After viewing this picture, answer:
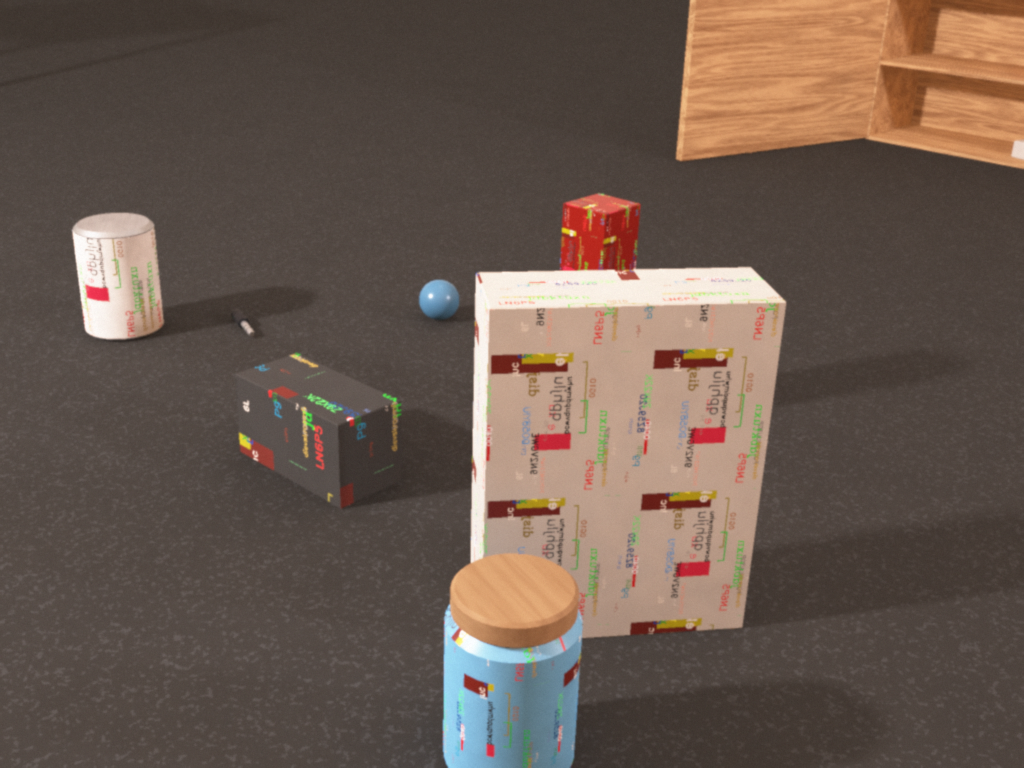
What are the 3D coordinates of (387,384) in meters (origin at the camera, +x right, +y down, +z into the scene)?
(-0.113, 0.000, 1.059)

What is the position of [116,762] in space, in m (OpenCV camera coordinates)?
(-0.208, 0.199, 0.613)

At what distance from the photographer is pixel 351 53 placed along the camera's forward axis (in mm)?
2791

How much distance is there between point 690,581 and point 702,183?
1.140m

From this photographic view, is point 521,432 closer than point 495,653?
No

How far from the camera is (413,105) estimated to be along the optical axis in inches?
88.05

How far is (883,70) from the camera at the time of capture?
2.045 metres

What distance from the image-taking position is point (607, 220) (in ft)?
2.947

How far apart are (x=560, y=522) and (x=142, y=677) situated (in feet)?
0.850

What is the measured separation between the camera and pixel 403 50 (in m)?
2.858

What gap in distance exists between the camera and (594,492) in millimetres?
679

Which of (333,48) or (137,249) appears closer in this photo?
(137,249)

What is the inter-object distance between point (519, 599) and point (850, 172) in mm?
1457

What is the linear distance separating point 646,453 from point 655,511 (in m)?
0.040

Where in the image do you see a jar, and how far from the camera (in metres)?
(511, 664), 0.556 metres

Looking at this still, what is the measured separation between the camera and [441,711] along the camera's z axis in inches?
25.86

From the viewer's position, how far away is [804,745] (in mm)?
640

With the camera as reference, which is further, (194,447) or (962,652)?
(194,447)
